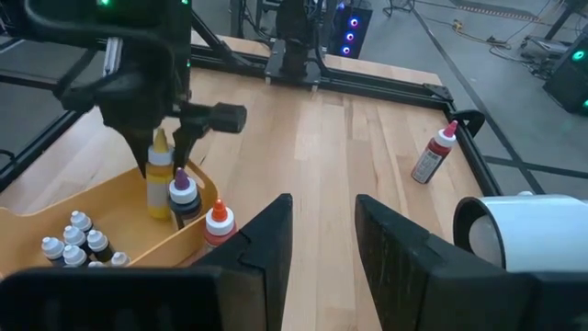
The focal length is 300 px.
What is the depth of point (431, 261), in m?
0.060
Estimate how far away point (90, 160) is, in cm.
44.4
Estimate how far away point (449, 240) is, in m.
0.432
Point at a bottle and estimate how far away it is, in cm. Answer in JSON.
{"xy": [437, 150], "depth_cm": 47.2}
